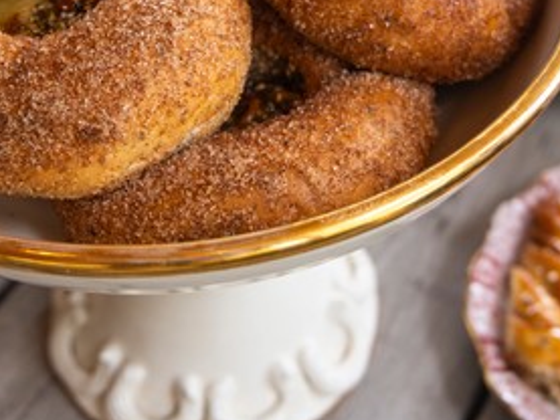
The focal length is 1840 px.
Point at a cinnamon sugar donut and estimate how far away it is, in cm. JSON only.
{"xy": [273, 150], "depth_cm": 58.2}
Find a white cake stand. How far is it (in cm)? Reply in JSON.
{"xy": [146, 303], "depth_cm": 65.9}
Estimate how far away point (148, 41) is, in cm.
56.6
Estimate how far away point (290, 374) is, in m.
0.674
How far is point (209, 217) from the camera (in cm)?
57.2
